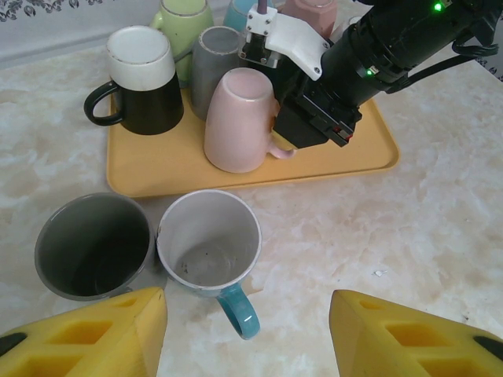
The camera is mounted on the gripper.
Q1. With equal real widths, which would appear narrower in the image: the light-blue mug at (236, 15) or the teal handle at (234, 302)?
(A) the light-blue mug
(B) the teal handle
A1. A

Q2. To crop the teal handle out of the photo while keeping the light-blue mug at (236, 15), which edge should you trim from: bottom or top?
(A) top
(B) bottom
A2. B

Q3. If this photo were flipped left to right, which half would the part of the yellow tray at (167, 164) appear in, right or left?
(A) right
(B) left
A3. A

